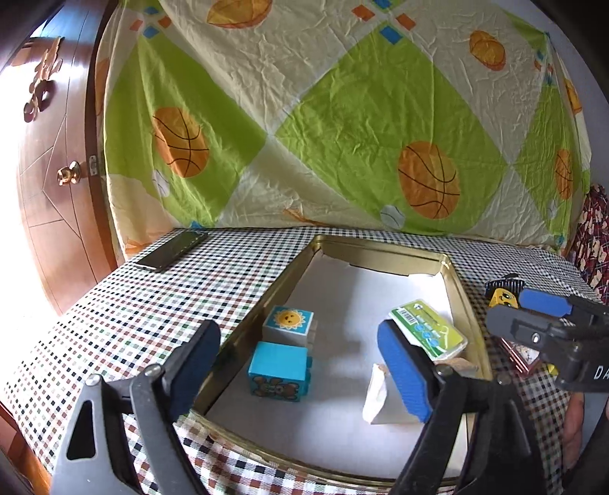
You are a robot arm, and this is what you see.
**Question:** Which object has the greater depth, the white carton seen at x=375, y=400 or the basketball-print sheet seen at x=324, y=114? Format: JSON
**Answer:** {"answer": "basketball-print sheet"}

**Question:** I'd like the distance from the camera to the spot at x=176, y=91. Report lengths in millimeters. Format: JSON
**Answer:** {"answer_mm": 334}

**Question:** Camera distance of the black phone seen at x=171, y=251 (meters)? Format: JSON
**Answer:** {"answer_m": 0.385}

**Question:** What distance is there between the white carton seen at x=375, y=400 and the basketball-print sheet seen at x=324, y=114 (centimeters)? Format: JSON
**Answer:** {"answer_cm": 41.9}

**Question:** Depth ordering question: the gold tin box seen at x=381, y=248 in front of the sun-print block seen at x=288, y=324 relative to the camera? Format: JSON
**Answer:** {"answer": false}

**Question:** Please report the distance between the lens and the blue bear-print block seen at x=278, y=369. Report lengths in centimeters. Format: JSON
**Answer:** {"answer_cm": 14.3}

